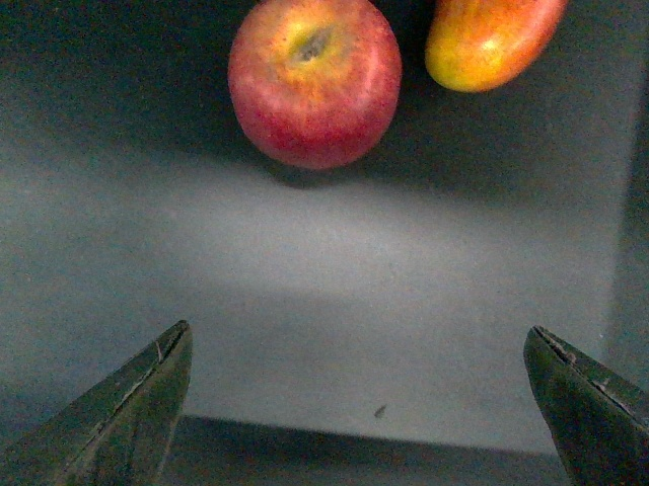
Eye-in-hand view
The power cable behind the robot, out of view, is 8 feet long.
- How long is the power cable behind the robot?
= The power cable is 8 feet long.
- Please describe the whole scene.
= A red apple and a smooth orange and yellow item, partly cut off by the edge of the photo, rest on a plain grey surface. Most of the surface is empty apart from a small dark mark. Two dark, ridged gripper fingers reach in from the bottom corners.
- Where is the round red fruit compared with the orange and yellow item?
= The round red fruit is to the left of the orange and yellow item.
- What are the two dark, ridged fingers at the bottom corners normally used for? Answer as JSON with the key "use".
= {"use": "gripping and picking up objects"}
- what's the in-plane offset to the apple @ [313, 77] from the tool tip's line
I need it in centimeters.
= left by 1.2; up by 4.9
